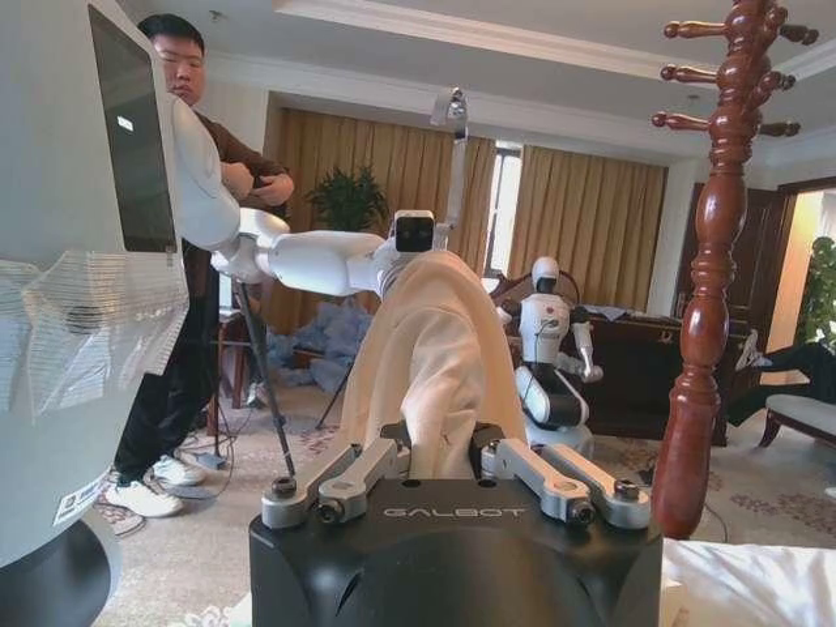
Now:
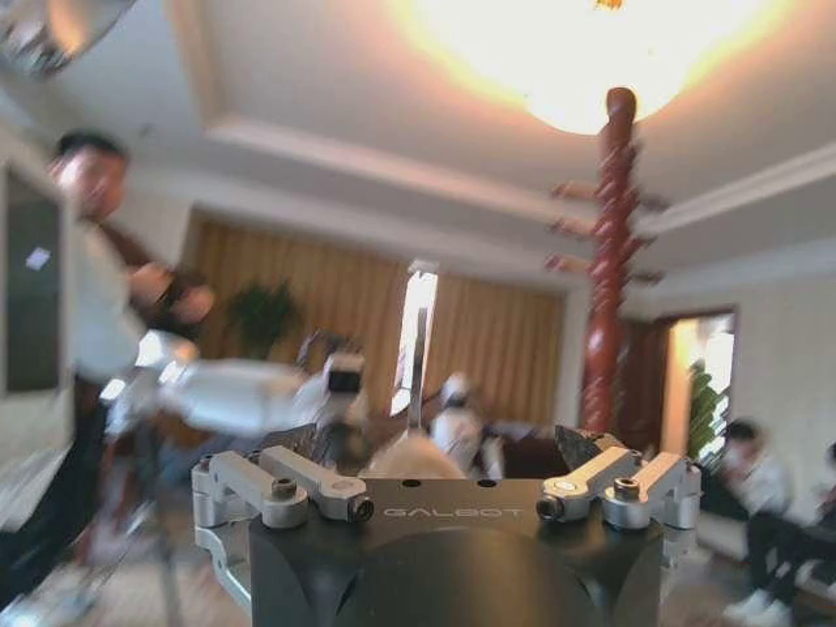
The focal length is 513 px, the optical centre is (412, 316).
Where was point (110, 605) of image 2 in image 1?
[237, 462]
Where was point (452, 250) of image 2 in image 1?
[541, 122]
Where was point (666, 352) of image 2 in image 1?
[787, 225]
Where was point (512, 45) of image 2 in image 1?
out of view
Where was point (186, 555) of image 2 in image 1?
[294, 425]
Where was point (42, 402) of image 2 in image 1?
[161, 258]
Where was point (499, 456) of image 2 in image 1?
[587, 342]
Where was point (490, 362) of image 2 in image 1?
[580, 244]
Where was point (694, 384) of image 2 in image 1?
[816, 262]
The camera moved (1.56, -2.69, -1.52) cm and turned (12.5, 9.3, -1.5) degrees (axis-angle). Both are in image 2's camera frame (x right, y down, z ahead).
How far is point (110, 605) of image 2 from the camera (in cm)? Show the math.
Match in image 1: (237, 462)
Lens distortion: small
Corrected for the turn = (237, 462) rotated by (-12.5, -9.3, 1.5) degrees = (108, 604)
Parallax in x = 108 − 110 = -2 px, too small to triangulate
Depth by eye ≈ 200.8 cm
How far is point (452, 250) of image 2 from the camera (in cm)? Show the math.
Match in image 1: (541, 122)
Lens distortion: small
Corrected for the turn = (541, 122) rotated by (-12.5, -9.3, 1.5) degrees = (454, 248)
Parallax in x = 454 − 452 = 2 px, too small to triangulate
Depth by eye ≈ 495.7 cm
